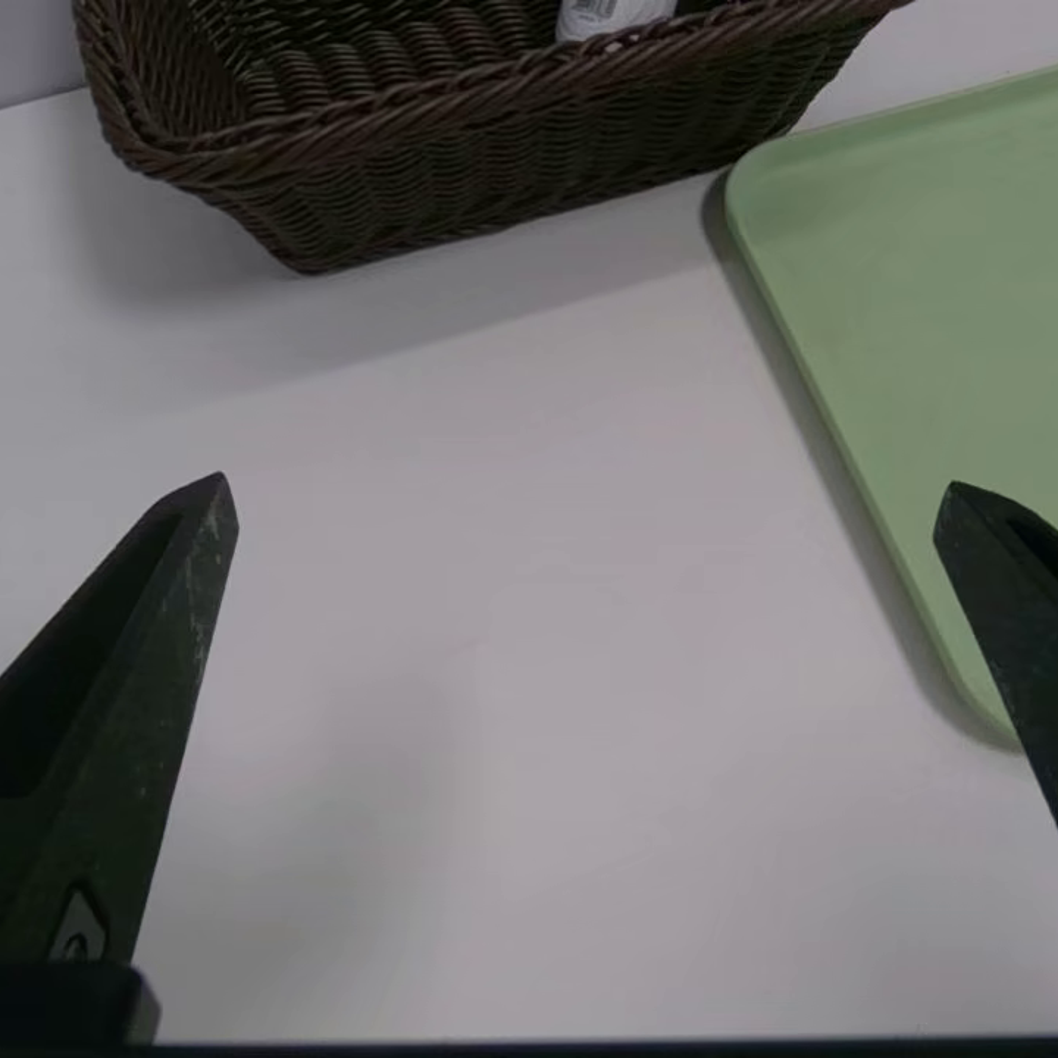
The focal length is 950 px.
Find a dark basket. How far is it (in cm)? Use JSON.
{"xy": [388, 127], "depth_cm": 31.0}
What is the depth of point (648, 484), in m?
0.34
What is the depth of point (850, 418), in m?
0.35
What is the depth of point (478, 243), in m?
0.40
